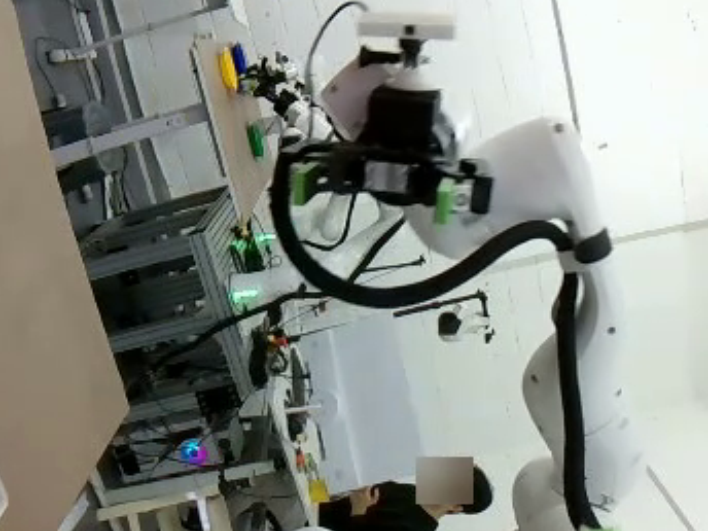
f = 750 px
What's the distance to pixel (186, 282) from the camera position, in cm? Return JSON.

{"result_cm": 266.9}

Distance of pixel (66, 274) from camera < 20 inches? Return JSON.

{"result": false}

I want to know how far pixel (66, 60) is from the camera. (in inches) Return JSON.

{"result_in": 124.4}

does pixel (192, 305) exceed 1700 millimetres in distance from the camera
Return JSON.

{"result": true}

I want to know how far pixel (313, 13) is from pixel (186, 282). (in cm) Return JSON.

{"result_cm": 181.4}

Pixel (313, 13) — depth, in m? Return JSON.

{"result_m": 3.775}

